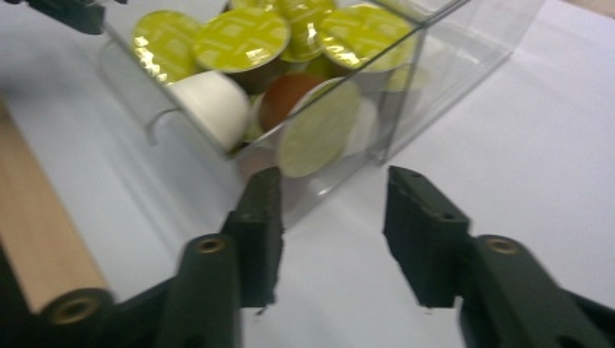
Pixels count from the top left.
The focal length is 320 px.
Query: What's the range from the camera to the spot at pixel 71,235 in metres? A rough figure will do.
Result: Approximately 0.21 m
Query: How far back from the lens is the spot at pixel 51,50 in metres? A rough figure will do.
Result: Approximately 0.32 m
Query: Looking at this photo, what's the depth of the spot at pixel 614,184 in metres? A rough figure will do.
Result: Approximately 0.22 m
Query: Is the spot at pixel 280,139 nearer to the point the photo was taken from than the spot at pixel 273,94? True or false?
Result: True
